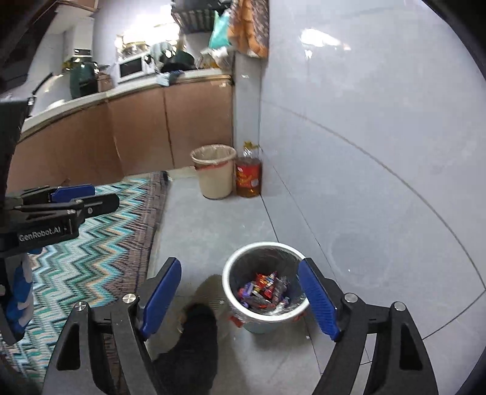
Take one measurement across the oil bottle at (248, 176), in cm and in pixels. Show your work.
Physical size ≈ 35.4 cm
Endpoints: (248, 141), (248, 197)
Apparent size = 197 − 141 = 56 px
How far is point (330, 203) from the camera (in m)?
0.433
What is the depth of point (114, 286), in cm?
21.8
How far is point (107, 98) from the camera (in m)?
0.896
